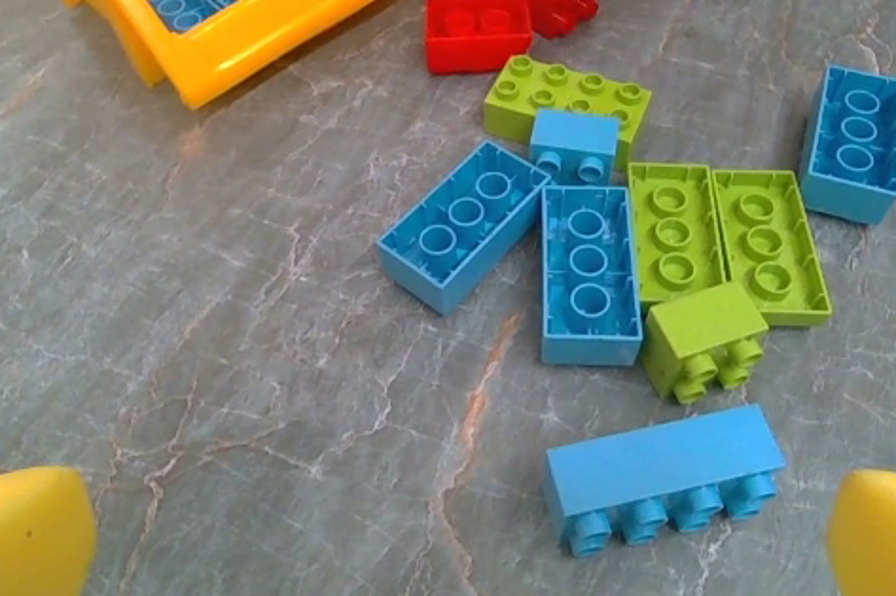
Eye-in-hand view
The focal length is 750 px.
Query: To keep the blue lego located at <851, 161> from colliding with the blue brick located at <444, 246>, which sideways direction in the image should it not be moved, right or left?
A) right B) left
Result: B
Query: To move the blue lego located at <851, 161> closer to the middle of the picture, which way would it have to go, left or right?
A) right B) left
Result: B
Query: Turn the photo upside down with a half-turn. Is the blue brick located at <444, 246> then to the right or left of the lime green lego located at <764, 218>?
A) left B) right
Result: B
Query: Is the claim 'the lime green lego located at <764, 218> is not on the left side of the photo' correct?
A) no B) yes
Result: B
